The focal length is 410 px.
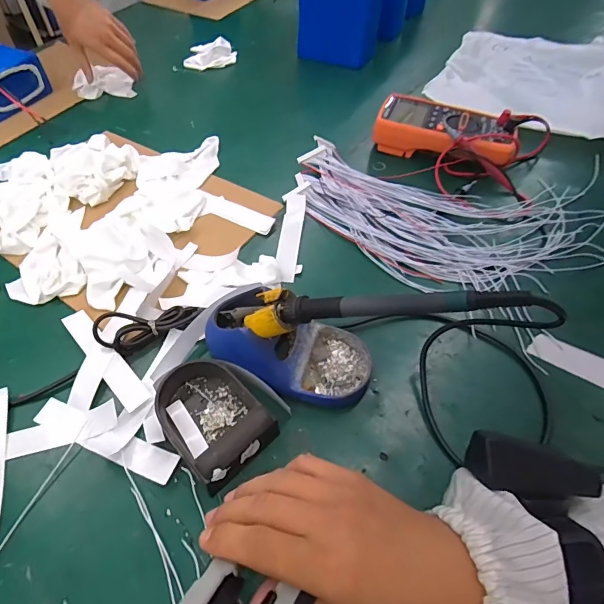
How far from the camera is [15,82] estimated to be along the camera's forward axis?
653 millimetres

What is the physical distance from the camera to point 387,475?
35.4cm

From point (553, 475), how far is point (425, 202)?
33.2 cm

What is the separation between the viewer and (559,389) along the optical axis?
1.317 ft

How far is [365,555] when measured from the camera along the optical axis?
234 mm

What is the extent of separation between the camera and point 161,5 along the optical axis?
0.99m

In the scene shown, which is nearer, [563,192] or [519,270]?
[519,270]

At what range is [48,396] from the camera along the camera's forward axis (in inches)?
14.98

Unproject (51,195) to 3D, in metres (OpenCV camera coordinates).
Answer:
(-0.349, -0.148, 0.523)

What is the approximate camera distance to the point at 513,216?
52.9 cm

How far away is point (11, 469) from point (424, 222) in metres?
0.50

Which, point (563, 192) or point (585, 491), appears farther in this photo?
point (563, 192)

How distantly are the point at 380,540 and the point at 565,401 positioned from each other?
9.57 inches

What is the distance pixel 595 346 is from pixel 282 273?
12.38 inches

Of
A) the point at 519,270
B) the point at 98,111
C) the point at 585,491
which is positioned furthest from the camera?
the point at 98,111

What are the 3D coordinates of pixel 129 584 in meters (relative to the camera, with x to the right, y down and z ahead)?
(-0.127, 0.204, 0.300)

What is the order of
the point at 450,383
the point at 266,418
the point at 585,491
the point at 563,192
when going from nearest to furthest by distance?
the point at 585,491, the point at 266,418, the point at 450,383, the point at 563,192

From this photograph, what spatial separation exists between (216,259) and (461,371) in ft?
0.92

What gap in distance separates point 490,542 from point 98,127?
2.482 ft

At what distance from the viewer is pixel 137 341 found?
408 millimetres

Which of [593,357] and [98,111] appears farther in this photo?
[98,111]

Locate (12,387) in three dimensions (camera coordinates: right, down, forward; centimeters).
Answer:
(-29.1, 8.5, 38.4)

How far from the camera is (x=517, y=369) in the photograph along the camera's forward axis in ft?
1.35
